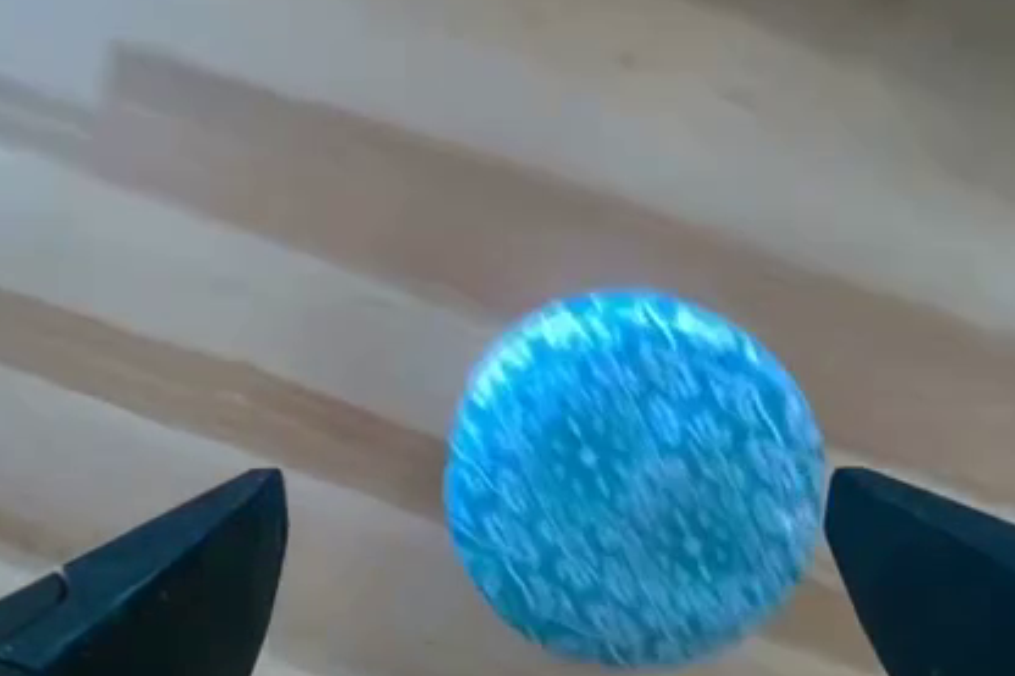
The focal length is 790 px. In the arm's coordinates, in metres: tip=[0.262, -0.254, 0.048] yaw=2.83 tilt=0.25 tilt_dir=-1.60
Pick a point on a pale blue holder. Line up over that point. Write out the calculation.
Pale blue holder: at (635, 477)
Spot straight below the gripper: (572, 469)
Error right in the image ≈ 0.010 m
Error up in the image ≈ -0.001 m
Image right, in the arm's axes = (cos(yaw), sin(yaw)) = (cos(2.83), sin(2.83)) = (-0.952, 0.307)
Image up, in the arm's axes = (-sin(yaw), cos(yaw)) = (-0.307, -0.952)
Move = error right × image right + error up × image up = 0.010 × (-0.952, 0.307) + (-0.001) × (-0.307, -0.952) = (-0.009, 0.004) m
Target = tip + move = (0.262, -0.254) + (-0.009, 0.004) = (0.253, -0.250) m
Distance to move = √((-0.009)² + 0.004²) = 0.010 m
Already lined up (within 0.02 m)? 0.010 < 0.02, so yes
